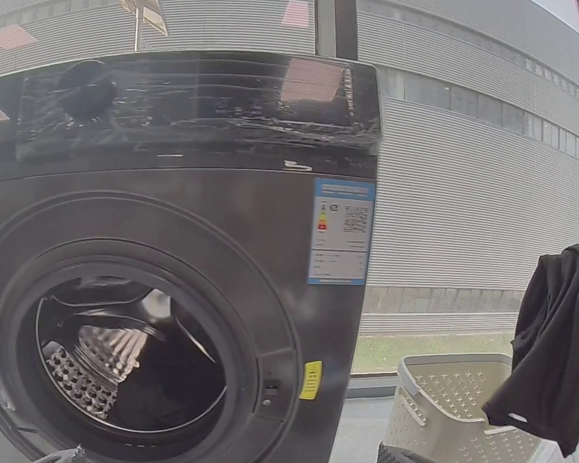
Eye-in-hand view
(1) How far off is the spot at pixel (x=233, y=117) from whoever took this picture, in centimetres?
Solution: The distance from the camera to the spot at pixel (x=233, y=117) is 28.8 centimetres.
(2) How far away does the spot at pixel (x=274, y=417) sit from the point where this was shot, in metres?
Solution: The distance between the lens and the spot at pixel (x=274, y=417) is 0.350 metres.
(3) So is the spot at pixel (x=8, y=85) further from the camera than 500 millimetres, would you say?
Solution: nope
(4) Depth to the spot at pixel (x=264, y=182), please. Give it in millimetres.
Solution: The distance between the lens and the spot at pixel (x=264, y=182) is 308 millimetres.
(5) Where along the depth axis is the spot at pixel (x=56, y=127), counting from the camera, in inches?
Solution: The spot at pixel (x=56, y=127) appears at a camera distance of 9.9 inches.
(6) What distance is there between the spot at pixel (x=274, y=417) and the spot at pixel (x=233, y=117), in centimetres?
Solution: Between the spot at pixel (x=274, y=417) and the spot at pixel (x=233, y=117), the distance is 35.0 centimetres.
